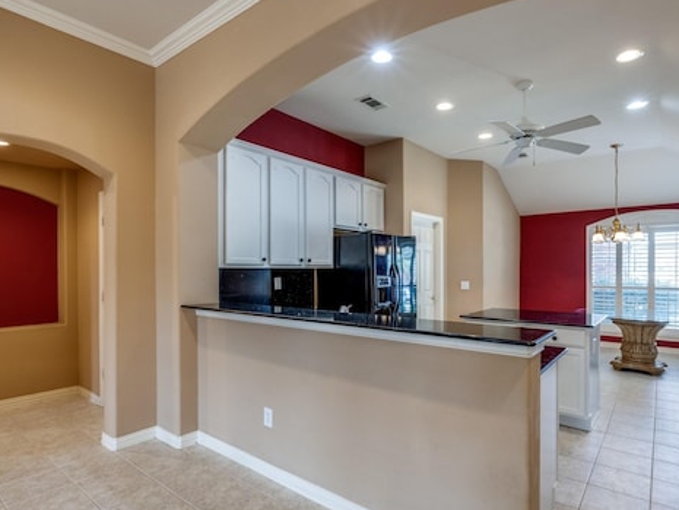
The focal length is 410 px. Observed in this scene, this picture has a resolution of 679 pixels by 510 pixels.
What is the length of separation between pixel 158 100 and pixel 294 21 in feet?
5.53

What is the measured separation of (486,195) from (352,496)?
17.2 feet

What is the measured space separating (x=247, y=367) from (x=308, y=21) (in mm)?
2185

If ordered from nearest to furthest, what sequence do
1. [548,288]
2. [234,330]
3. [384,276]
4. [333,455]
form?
[333,455], [234,330], [384,276], [548,288]

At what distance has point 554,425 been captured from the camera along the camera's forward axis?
2.17 metres

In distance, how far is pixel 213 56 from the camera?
2.98 metres

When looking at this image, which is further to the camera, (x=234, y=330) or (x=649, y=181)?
(x=649, y=181)

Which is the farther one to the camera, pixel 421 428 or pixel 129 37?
pixel 129 37

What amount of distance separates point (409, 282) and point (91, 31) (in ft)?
12.2

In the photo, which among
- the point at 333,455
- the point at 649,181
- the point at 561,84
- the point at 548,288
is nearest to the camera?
the point at 333,455

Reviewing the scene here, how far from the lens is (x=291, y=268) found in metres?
4.20

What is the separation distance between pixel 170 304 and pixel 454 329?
7.69ft

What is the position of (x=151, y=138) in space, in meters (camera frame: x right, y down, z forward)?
(-1.51, -0.93, 3.50)

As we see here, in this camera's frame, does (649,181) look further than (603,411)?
Yes

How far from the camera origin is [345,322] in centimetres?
222

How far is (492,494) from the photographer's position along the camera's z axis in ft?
5.61

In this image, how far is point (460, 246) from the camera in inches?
244

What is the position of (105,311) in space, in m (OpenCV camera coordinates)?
(-1.82, 0.46, 3.36)

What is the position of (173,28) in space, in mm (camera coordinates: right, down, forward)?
(-1176, -1612, 3130)

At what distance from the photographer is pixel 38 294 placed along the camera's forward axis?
476 cm

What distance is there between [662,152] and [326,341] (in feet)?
19.6

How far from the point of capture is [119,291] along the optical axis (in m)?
3.26

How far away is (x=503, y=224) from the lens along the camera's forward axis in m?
7.05
